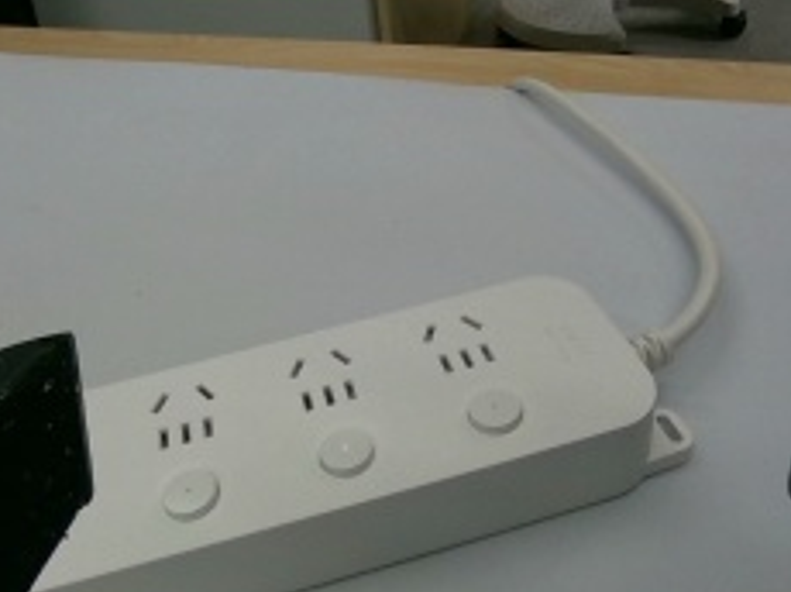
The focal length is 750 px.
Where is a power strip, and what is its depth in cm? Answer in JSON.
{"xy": [342, 449], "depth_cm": 19.8}
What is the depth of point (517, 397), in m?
0.207
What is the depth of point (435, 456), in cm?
19.6
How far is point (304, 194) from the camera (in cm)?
35.4
